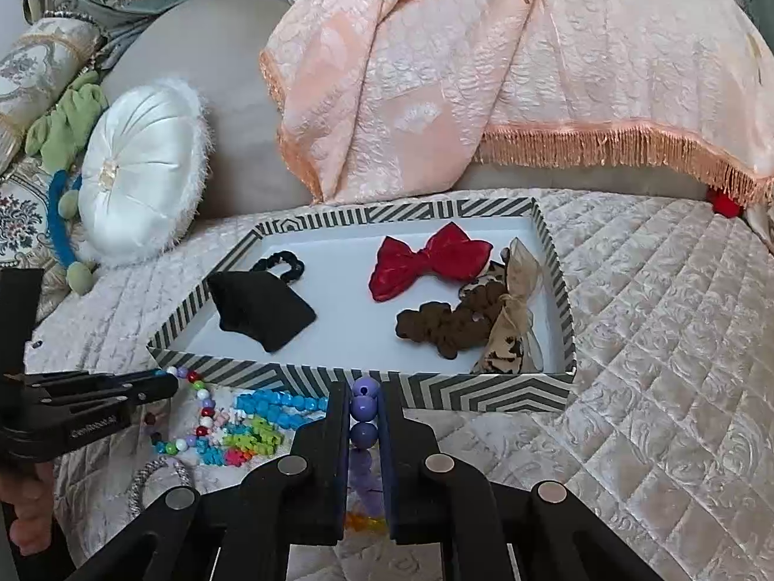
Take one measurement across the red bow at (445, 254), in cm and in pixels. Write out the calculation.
True span ≈ 10.7 cm
Endpoints: (373, 271), (491, 245)
Span in the image = √((491 - 373)² + (271 - 245)²) = 121 px
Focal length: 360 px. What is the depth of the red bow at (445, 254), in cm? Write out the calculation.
Distance = focal length × true span / span in the image = 360 × 10.7 / 121 = 31.8 cm
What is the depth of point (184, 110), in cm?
53.4
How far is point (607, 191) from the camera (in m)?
0.389
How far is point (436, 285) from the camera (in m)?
0.308
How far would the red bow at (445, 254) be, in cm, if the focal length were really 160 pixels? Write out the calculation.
Distance = focal length × true span / span in the image = 160 × 10.7 / 121 = 14.1 cm
